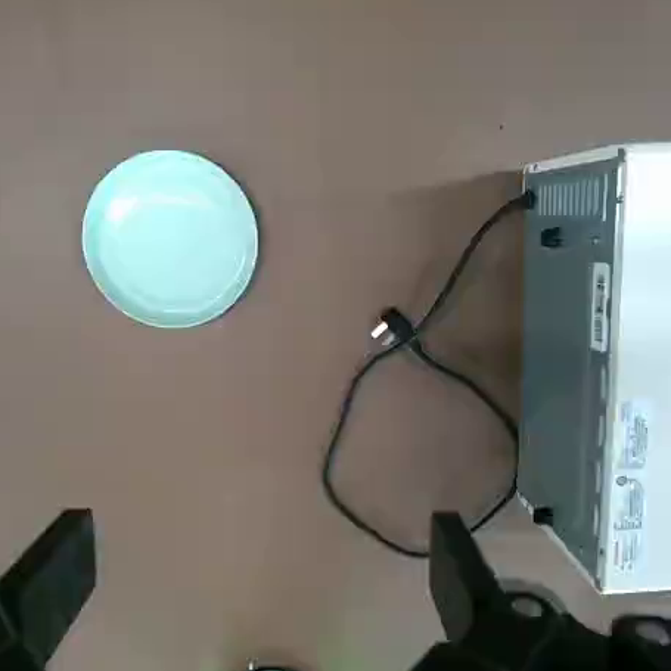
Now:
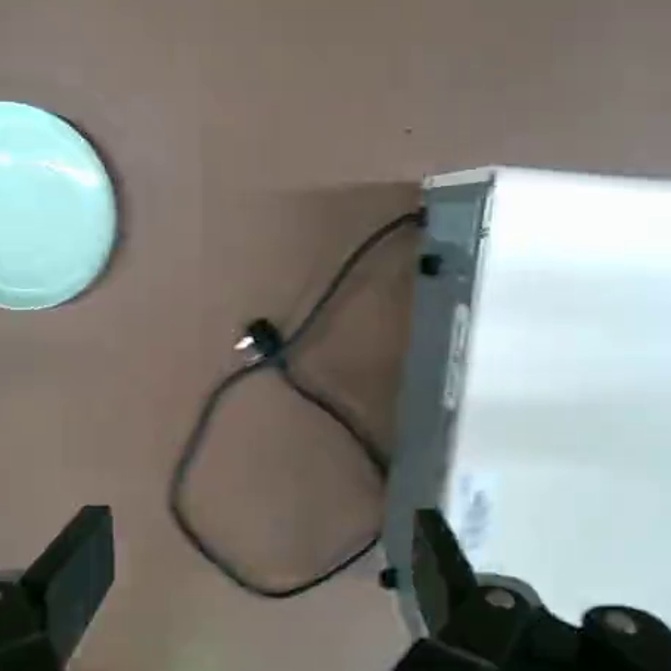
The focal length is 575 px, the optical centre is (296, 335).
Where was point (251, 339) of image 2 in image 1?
[385, 326]
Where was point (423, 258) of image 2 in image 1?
[543, 232]
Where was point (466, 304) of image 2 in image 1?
[607, 262]
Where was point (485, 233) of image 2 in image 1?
[620, 200]
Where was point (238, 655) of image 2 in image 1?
[396, 615]
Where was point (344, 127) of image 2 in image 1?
[446, 132]
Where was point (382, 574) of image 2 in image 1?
[536, 512]
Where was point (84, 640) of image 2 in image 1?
[258, 618]
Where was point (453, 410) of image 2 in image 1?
[605, 352]
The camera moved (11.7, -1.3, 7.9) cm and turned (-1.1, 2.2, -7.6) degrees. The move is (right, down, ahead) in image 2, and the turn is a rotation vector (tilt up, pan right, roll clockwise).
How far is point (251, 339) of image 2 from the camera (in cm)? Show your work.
Match in image 1: (385, 326)
Lens distortion: small
With the camera's turn undone = (385, 326) rotated by (1.1, -2.2, 7.6) degrees = (364, 325)
Shift in x = 364 - 251 = 113 px
Pixels from centre = 364 - 296 = 68 px
Depth = (focal length · move right - pixels from centre · move ahead) / shift = (575 · 11.7 - 68 · 7.9) / 113 = (6727.5 - 537.2) / 113 = 6190.3 / 113 = 54.8 cm
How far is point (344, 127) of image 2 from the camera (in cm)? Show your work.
Match in image 1: (446, 132)
Lens distortion: small
With the camera's turn undone = (446, 132) rotated by (1.1, -2.2, 7.6) degrees = (450, 142)
Shift in x = 450 - 344 = 106 px
Pixels from centre = 450 - 296 = 154 px
Depth = (focal length · move right - pixels from centre · move ahead) / shift = (575 · 11.7 - 154 · 7.9) / 106 = (6727.5 - 1216.6) / 106 = 5510.9 / 106 = 52.0 cm
